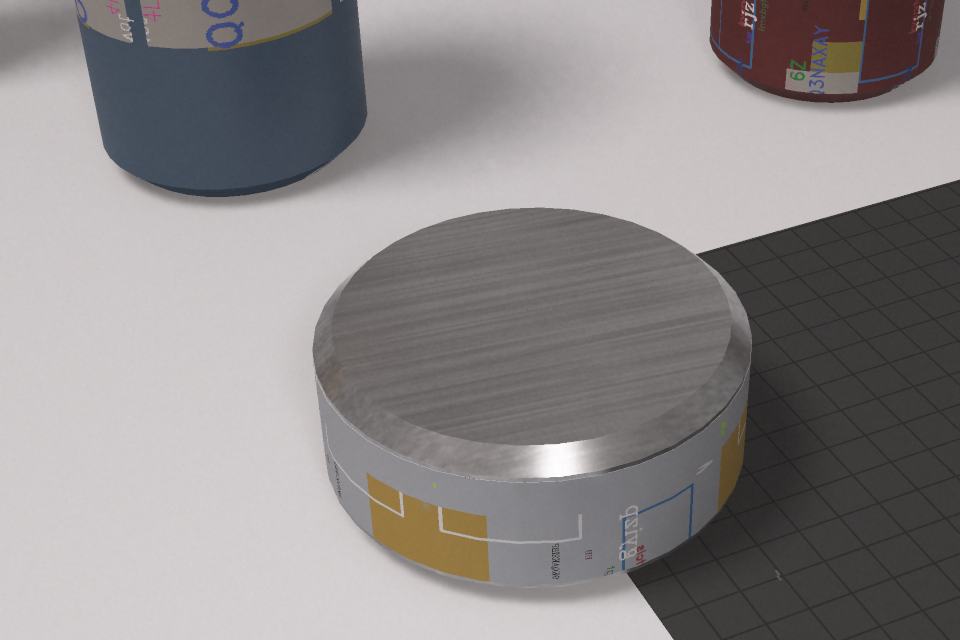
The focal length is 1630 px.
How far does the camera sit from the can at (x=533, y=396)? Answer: around 29.4 cm
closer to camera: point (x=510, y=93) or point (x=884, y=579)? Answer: point (x=884, y=579)
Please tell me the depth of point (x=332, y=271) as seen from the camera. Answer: around 39.1 cm
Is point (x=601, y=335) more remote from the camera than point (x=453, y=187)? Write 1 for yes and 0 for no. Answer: 0
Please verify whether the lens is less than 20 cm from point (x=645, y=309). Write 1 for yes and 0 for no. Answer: 0
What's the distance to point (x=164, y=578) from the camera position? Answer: around 31.0 cm
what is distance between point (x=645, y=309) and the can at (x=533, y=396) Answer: around 3.4 cm
